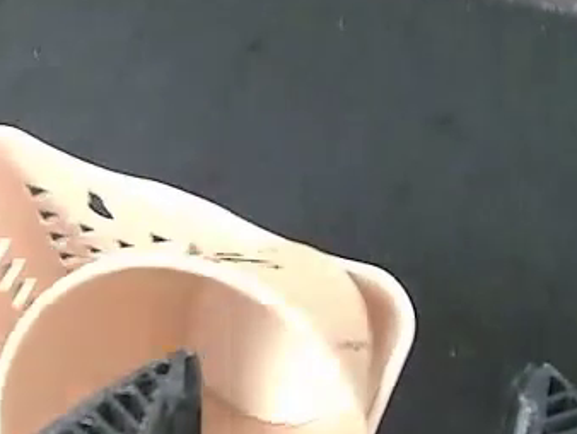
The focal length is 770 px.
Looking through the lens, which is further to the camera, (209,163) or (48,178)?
(209,163)

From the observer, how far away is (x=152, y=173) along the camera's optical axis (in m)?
0.399

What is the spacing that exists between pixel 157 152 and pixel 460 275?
0.165 meters

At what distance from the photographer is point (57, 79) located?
424 millimetres

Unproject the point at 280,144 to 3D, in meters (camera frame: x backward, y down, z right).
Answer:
(-0.402, -0.038, -0.004)

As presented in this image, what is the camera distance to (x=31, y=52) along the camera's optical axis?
43.1 centimetres

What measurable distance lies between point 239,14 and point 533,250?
20.1cm

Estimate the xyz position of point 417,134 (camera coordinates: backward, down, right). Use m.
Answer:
(-0.400, -0.042, 0.065)

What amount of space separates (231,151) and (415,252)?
107 millimetres

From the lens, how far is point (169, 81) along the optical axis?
41.9 centimetres

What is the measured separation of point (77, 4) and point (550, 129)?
267 millimetres

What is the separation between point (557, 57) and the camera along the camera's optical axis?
0.413 meters

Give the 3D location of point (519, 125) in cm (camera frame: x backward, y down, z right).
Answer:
(-39.9, -4.6, 11.6)

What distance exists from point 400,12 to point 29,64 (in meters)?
0.206

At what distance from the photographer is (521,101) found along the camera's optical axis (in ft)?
1.325

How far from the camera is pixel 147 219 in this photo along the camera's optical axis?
0.829 feet

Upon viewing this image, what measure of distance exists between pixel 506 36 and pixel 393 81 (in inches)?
2.52

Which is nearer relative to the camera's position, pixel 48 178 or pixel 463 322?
pixel 48 178

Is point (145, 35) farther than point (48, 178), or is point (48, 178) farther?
point (145, 35)

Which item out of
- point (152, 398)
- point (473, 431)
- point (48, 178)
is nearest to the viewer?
point (152, 398)

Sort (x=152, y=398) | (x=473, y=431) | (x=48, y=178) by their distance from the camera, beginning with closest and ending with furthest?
(x=152, y=398), (x=48, y=178), (x=473, y=431)

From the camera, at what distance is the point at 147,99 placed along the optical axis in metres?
0.415

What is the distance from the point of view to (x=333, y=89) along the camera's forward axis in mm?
412
